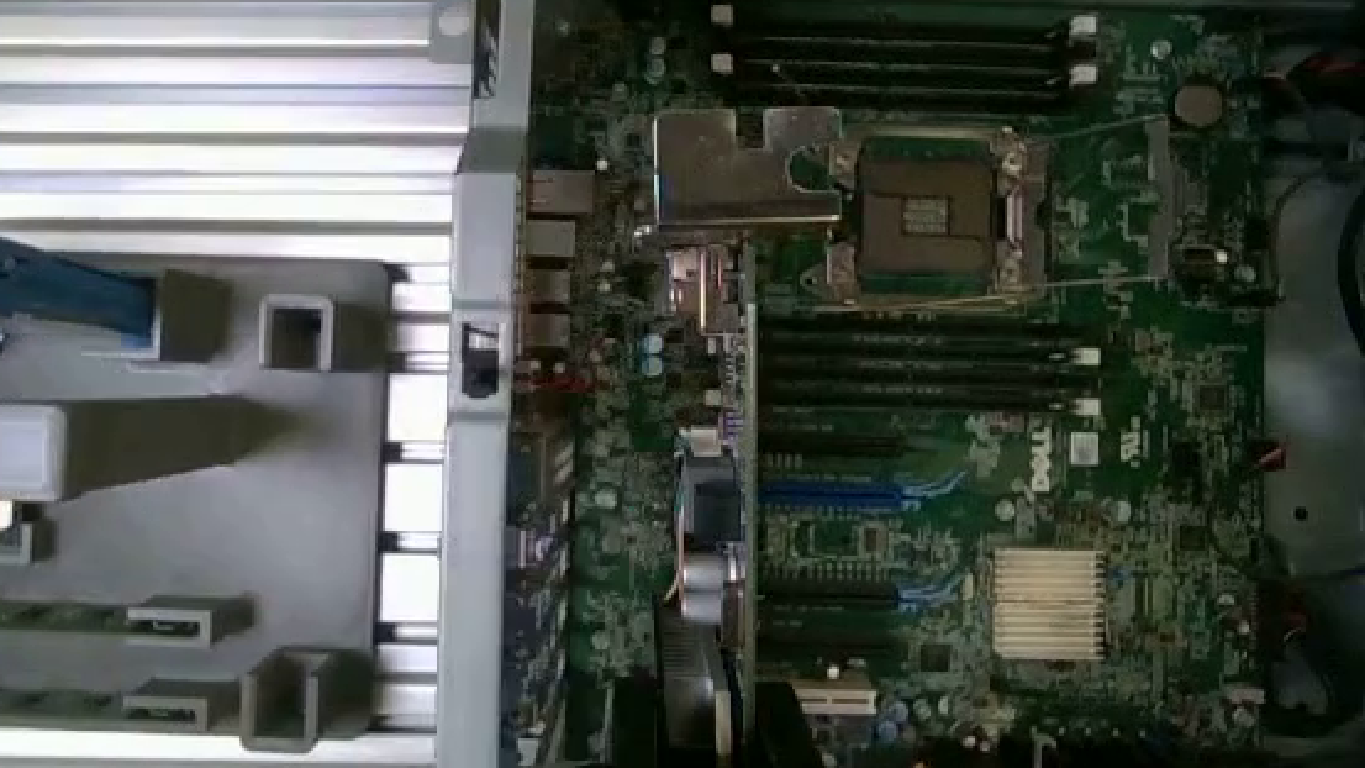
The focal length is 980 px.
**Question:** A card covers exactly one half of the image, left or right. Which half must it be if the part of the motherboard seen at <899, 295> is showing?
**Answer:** left

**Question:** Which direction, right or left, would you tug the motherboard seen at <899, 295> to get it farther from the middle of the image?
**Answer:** right

